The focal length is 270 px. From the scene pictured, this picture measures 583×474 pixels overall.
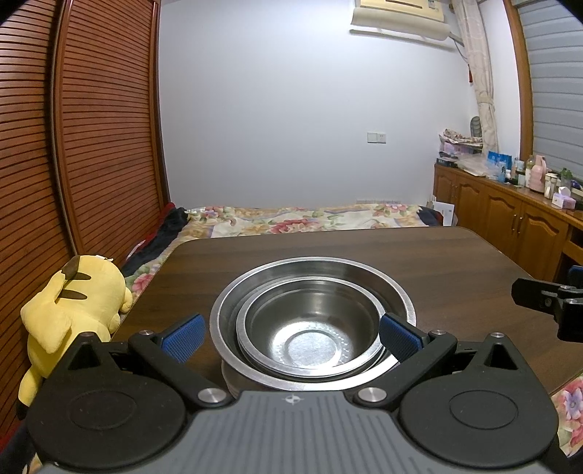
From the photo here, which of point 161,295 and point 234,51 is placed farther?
point 234,51

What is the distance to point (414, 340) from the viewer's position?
106 millimetres

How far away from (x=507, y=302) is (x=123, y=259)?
4.048 ft

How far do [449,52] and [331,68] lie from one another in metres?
1.229

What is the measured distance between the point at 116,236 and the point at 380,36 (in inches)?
97.91

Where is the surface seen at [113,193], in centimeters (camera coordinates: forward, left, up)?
(89.7, 73.5, 24.6)

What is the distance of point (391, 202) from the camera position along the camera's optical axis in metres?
2.375

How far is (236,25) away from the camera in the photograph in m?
1.671

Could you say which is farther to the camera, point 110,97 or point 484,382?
point 110,97

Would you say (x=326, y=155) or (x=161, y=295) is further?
(x=326, y=155)

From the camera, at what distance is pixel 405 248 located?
0.503m

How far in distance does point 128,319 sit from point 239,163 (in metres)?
2.086

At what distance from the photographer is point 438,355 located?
0.078 m

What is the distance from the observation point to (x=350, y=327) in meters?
0.252

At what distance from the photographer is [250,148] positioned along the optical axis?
2159 mm

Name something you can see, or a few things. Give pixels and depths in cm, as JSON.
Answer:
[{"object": "nested steel bowls", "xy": [309, 325], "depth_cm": 26.7}, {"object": "dark wooden table", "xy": [418, 255], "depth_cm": 47.2}]

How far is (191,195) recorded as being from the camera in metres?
2.312

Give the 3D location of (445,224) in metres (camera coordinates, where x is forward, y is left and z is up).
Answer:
(2.035, -1.261, 0.256)
